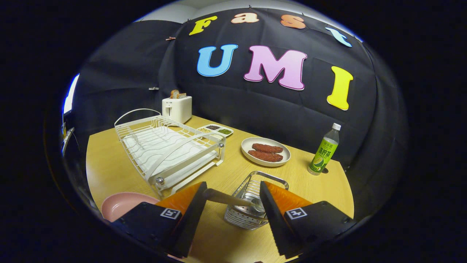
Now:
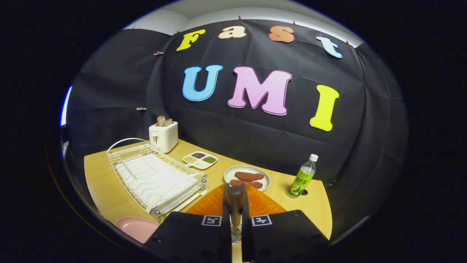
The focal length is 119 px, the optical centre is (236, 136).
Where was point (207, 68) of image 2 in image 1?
[222, 47]
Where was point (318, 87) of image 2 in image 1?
[333, 67]
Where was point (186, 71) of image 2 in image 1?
[200, 50]
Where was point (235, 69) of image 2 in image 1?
[251, 47]
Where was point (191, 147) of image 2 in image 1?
[205, 121]
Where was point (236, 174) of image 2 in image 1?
[254, 146]
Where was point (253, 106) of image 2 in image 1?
[270, 80]
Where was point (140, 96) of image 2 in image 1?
[153, 77]
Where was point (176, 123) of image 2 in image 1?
[190, 97]
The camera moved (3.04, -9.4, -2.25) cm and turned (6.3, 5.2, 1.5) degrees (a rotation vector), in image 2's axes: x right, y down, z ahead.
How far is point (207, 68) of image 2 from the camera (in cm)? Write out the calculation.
Match in image 1: (222, 47)
Lens distortion: too large to triangulate
Depth by eye ≈ 63.9 cm
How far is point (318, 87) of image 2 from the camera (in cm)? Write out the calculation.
Match in image 1: (333, 67)
Lens distortion: too large to triangulate
Depth by eye ≈ 50.4 cm
